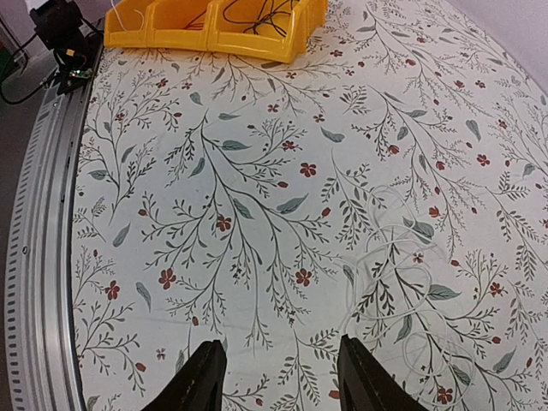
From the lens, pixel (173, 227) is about 270 millimeters away.
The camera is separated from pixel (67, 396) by 198 millimeters.
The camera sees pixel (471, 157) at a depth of 268 millimeters.
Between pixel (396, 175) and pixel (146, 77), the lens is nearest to pixel (396, 175).
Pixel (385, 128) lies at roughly 295 millimeters from the camera.
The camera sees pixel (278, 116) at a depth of 316 millimeters.
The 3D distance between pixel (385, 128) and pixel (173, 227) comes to 244 millimeters.
